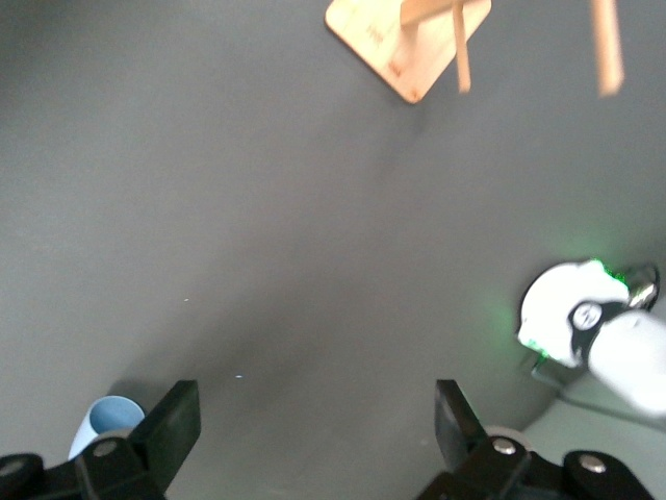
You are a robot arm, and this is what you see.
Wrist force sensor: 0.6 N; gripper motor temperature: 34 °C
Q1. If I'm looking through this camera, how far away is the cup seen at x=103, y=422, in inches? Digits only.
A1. 24.3

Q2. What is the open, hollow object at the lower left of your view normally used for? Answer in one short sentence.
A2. It is normally used for holding drinks.

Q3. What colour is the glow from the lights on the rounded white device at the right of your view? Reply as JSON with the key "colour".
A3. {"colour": "green"}

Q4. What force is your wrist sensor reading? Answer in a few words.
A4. 0.6 N

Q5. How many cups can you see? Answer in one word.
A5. One

